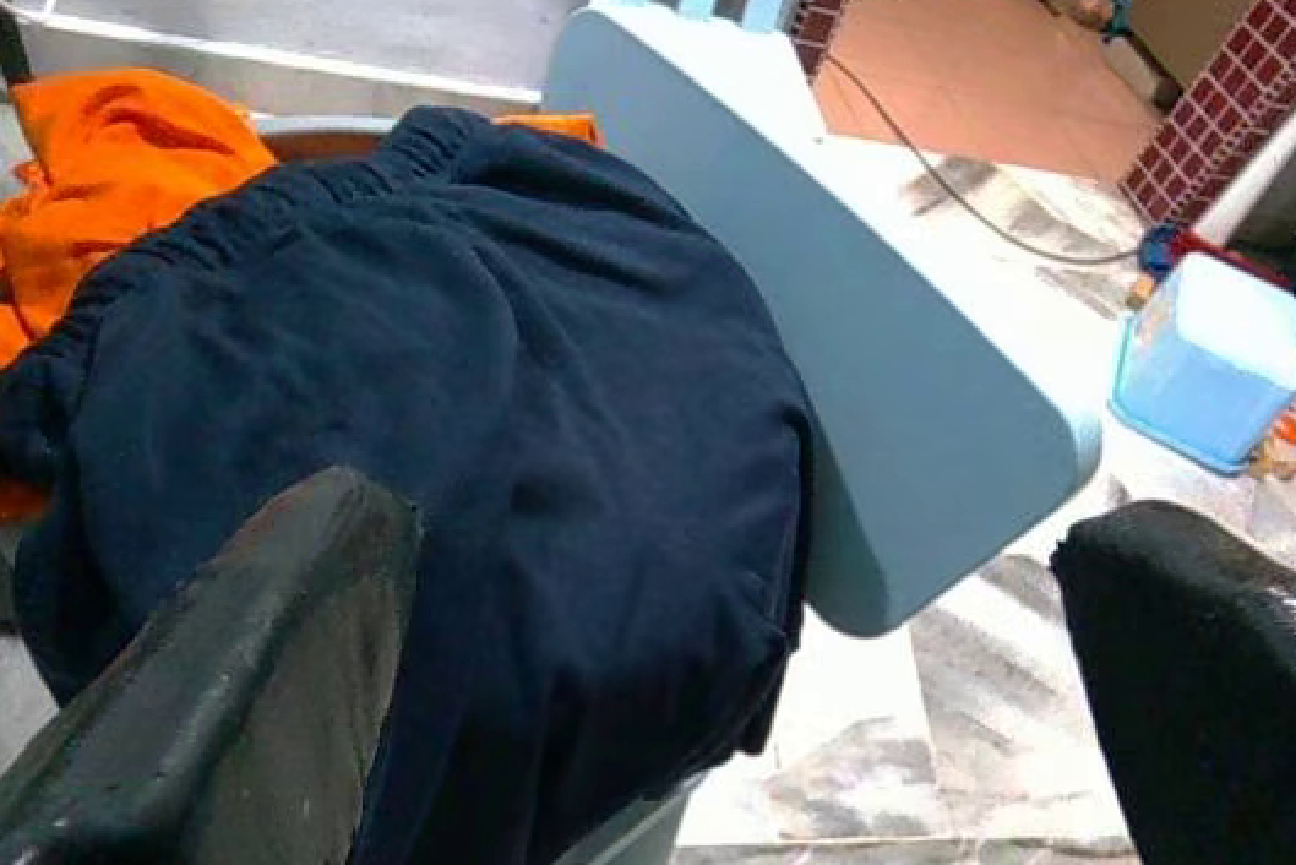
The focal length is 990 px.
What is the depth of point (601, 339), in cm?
42.9
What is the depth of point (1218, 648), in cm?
7.5
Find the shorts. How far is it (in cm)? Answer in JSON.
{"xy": [447, 464], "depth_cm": 33.0}
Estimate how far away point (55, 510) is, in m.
0.276
